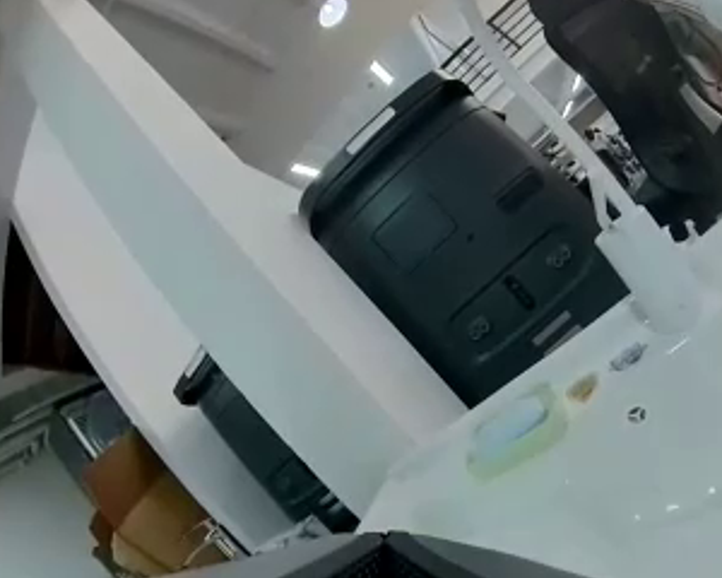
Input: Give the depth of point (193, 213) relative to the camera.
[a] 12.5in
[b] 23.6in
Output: b
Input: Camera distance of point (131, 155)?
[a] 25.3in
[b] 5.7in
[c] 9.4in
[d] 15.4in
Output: a
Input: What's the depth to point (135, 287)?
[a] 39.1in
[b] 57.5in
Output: b
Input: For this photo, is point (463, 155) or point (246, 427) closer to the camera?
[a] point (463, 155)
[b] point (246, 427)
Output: a
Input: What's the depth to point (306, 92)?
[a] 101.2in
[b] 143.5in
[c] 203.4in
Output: c
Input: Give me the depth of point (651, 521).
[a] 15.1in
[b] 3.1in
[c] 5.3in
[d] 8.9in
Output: d
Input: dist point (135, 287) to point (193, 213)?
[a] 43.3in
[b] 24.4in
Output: a
